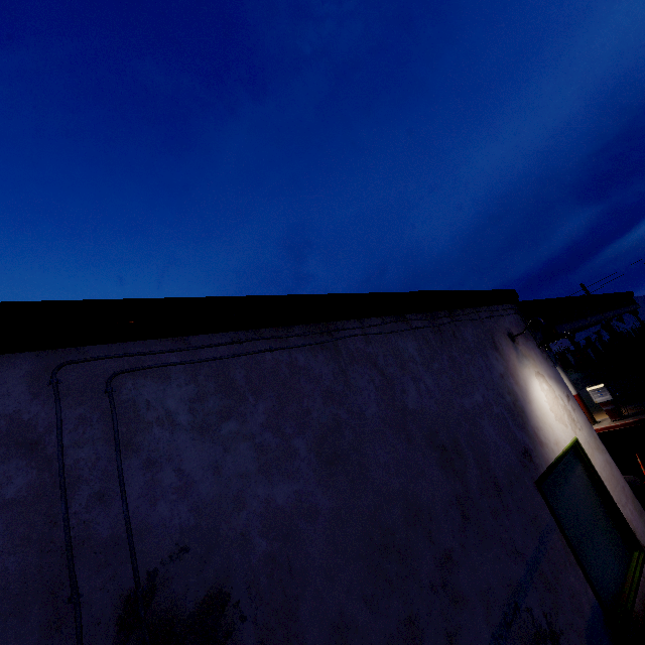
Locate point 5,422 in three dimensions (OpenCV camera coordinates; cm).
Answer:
(-152, 48, 155)

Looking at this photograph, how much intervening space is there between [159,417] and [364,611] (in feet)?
5.81

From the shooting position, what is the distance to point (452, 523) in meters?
2.76

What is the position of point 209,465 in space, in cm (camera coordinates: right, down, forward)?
(-68, 86, 195)

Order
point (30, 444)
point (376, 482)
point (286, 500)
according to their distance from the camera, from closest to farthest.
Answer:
1. point (30, 444)
2. point (286, 500)
3. point (376, 482)

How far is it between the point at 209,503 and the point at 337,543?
36.0 inches

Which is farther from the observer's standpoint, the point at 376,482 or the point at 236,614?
the point at 376,482

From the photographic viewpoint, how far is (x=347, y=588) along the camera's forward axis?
6.73ft

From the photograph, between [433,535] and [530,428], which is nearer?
[433,535]

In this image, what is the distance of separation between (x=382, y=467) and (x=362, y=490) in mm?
289

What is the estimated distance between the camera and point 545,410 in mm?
4691

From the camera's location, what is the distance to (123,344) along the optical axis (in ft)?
6.56

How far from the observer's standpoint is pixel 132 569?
61.0 inches

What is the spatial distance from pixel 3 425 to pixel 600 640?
514cm

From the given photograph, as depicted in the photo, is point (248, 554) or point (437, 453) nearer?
point (248, 554)

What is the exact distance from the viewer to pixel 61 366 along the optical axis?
5.77ft

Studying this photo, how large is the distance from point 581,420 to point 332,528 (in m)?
5.11

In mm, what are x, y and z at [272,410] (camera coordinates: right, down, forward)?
(-362, 639, 2338)

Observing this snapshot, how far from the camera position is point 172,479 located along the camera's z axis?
1.81 m

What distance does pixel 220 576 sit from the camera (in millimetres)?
1726

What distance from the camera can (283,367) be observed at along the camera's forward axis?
8.41ft

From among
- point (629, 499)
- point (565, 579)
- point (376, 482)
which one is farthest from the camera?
point (629, 499)

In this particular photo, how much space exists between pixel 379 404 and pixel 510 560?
1851mm
